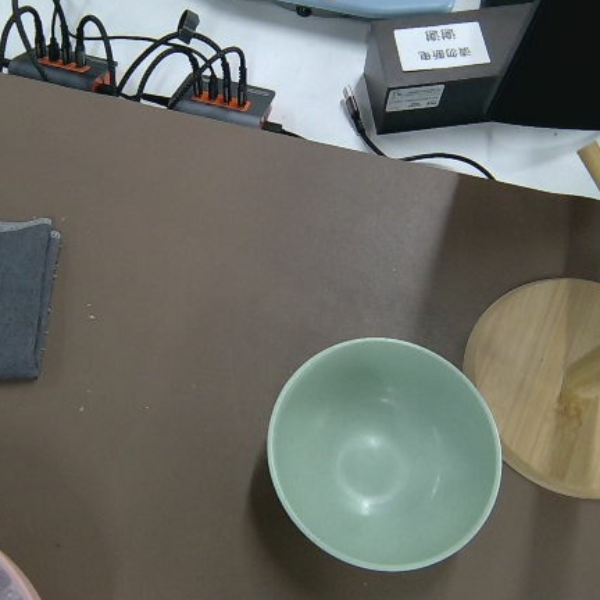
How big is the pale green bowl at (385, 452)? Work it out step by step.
True span ≈ 13.3 cm
Opposite edges: (268, 454), (500, 454)
Span in the image = 500 − 268 = 232 px
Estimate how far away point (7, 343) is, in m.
0.456
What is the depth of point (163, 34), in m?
0.700
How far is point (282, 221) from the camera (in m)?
0.493
